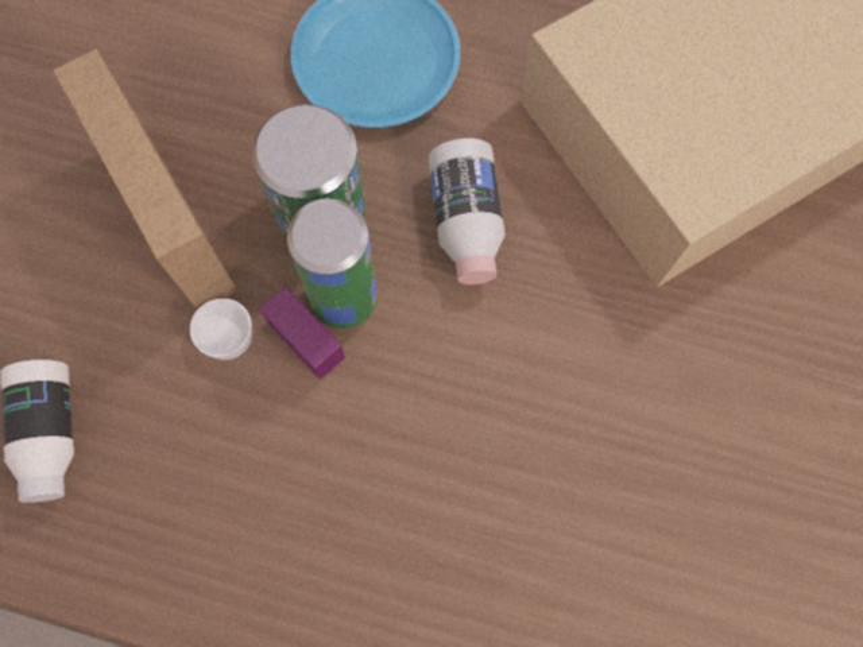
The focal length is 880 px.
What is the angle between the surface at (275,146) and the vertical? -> About 90°
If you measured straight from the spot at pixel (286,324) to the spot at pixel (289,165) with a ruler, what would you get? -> About 4.7 inches
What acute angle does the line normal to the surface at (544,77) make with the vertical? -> About 90°
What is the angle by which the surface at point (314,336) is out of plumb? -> About 90°
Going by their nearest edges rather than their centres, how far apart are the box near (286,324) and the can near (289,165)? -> About 1.7 inches
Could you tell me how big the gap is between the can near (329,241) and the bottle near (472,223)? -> About 2.3 inches
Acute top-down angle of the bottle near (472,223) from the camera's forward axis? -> About 8°
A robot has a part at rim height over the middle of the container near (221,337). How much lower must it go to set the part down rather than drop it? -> About 0.6 inches
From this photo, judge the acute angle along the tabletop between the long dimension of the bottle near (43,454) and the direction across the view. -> About 80°
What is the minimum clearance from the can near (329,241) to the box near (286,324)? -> About 0.2 inches
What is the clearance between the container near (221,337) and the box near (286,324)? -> About 0.4 inches
